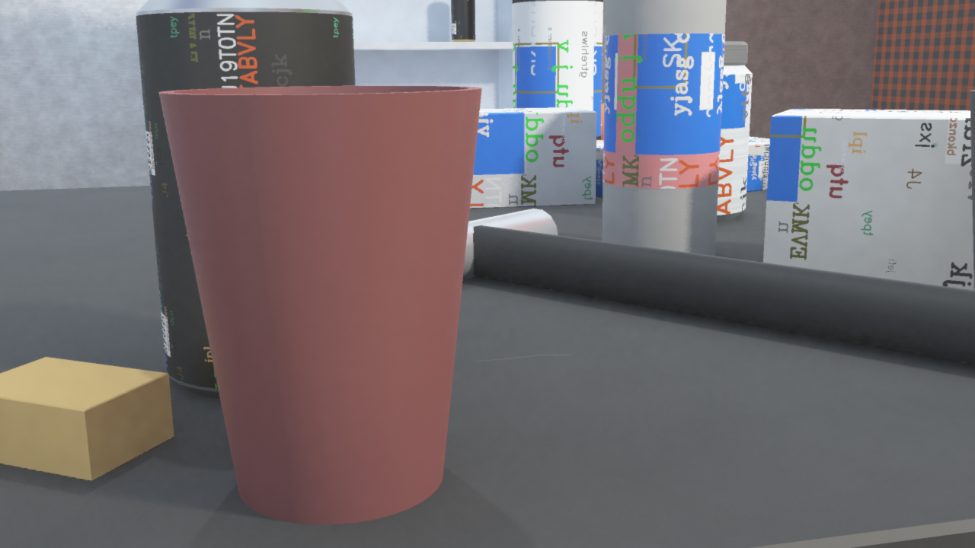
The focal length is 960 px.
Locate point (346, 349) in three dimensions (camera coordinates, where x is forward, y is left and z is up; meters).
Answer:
(0.205, 0.030, -0.016)

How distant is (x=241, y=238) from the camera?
0.199 metres

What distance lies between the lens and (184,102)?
0.643ft

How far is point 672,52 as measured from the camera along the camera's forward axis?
46.2 cm

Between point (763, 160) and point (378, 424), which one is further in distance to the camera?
point (763, 160)

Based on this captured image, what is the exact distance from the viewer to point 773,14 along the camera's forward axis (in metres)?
4.428

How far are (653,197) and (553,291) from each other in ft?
0.267

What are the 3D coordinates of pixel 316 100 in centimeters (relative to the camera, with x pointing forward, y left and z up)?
(18.7, 3.3, 3.4)

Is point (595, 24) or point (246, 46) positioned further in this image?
point (595, 24)

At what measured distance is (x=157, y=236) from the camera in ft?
0.981

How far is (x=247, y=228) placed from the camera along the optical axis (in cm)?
19.7

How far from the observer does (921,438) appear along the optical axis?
264mm

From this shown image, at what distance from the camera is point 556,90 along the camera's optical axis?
0.783 m

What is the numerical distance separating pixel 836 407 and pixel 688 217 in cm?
20.5

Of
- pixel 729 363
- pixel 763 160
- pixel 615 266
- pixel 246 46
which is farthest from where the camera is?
pixel 763 160

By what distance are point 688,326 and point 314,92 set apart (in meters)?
0.188

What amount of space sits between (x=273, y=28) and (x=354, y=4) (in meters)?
1.956
